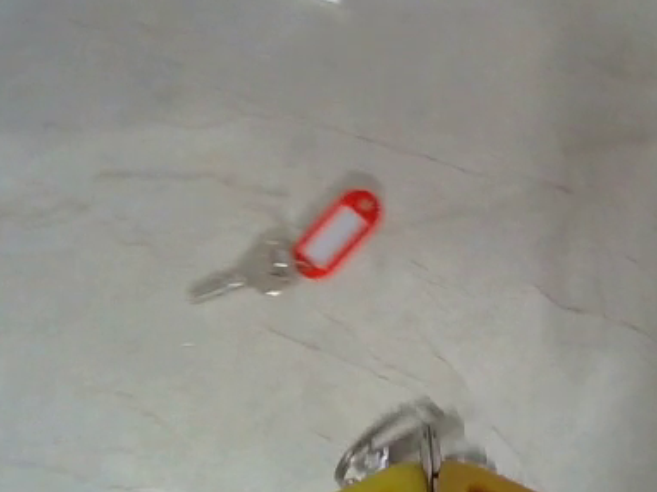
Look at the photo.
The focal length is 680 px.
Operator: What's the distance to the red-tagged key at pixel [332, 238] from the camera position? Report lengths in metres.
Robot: 0.310
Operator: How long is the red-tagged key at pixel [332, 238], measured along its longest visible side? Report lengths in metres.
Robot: 0.048
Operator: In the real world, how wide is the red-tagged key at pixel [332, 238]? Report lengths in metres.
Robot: 0.023
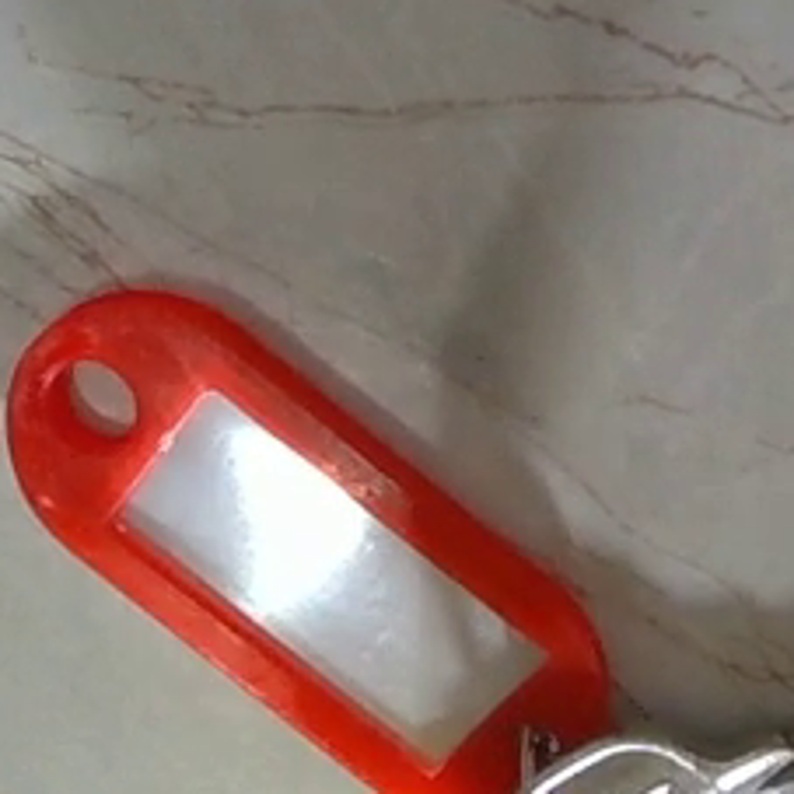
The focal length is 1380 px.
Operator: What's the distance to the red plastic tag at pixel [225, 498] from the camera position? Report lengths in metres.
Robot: 0.098
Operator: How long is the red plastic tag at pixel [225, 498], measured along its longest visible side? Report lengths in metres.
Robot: 0.044
